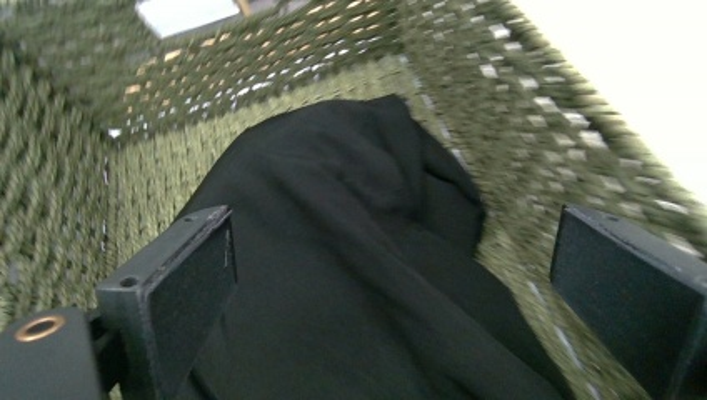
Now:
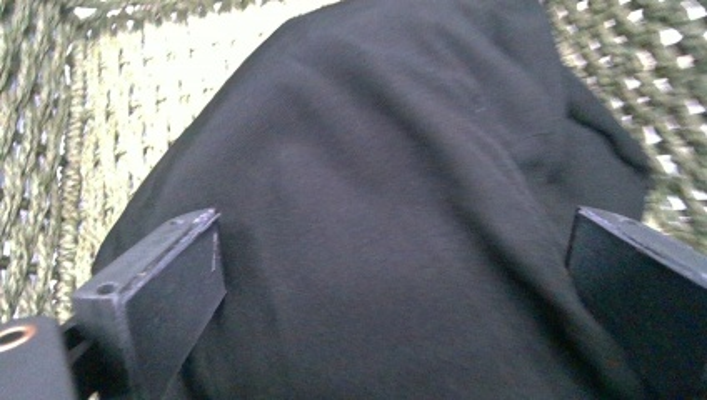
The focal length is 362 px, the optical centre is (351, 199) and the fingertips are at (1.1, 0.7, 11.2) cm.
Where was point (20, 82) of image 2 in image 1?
[78, 190]
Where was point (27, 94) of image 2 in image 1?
[82, 196]
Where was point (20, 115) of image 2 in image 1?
[79, 211]
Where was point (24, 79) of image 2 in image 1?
[80, 187]
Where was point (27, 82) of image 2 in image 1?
[82, 189]
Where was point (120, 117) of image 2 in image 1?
[141, 203]
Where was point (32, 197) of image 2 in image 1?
[88, 264]
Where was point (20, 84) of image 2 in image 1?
[78, 190]
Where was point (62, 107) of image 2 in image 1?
[103, 200]
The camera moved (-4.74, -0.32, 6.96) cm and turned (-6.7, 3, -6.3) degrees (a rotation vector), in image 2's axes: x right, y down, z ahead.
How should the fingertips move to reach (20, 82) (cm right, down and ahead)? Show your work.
In image 1: (78, 190)
Lens distortion: small
Without the rotation = (78, 190) rotated by (6.7, -3, 6.3) degrees = (48, 113)
Shift in y = 113 − 82 = 31 px
Pixels from centre = 113 − 199 = -86 px
Depth = (focal length × move down − pixels from centre × move ahead) ÷ shift = (362 × (-0.32) − (-86) × 6.96) ÷ 31 = (-115.84 − (-598.56)) ÷ 31 = 482.72 ÷ 31 = 15.6 cm
Right of the camera = (x − centre x) × depth ÷ focal length = (20 − 351) × 15.6 ÷ 362 = -14.3 cm
Down from the camera = (y − centre y) × depth ÷ focal length = (82 − 199) × 15.6 ÷ 362 = -5.0 cm
From the fingertips = (right, down, depth) − fingertips = (-14.3, -5.0, 15.6) − (1.1, 0.7, 11.2) = (-15.4, -5.7, 4.4) cm
Would closing now pinch that exact spot? no
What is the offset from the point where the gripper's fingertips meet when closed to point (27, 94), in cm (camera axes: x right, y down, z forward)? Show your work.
In image 1: (82, 196)
Lens distortion: small
Without the rotation = (82, 196) rotated by (6.7, -3, 6.3) degrees = (52, 120)
Shift in y = 120 − 94 = 26 px
Pixels from centre = 120 − 199 = -79 px
Depth = (focal length × move down − pixels from centre × move ahead) ÷ shift = (362 × (-0.32) − (-79) × 6.96) ÷ 26 = (-115.84 − (-549.84)) ÷ 26 = 434 ÷ 26 = 16.7 cm
Right of the camera ≈ -15.1 cm
Down from the camera ≈ -4.9 cm
From the fingertips = (right, down, depth) − fingertips = (-15.1, -4.9, 16.7) − (1.1, 0.7, 11.2) = (-16.2, -5.6, 5.5) cm
Would closing now pinch that exact spot? no
